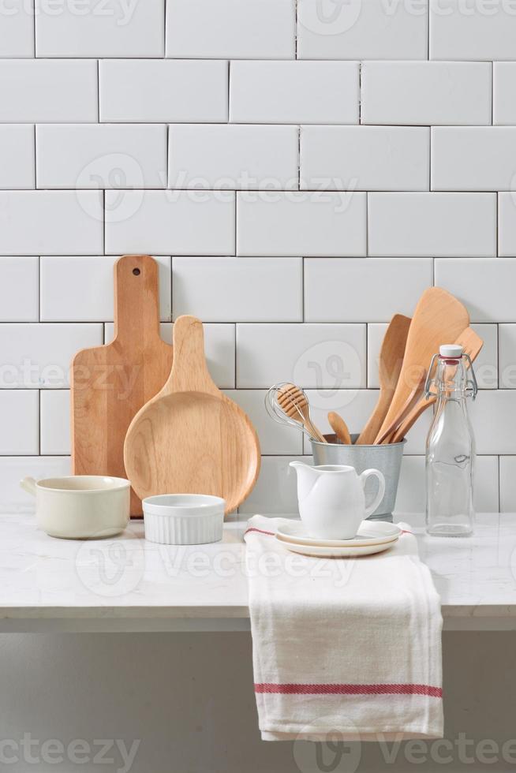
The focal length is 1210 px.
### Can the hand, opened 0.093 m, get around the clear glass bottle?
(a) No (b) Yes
(b)

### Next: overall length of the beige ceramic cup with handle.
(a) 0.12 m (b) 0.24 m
(a)

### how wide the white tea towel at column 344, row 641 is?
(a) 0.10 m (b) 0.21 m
(b)

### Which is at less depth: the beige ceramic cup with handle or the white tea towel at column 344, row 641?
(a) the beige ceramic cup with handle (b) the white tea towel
(b)

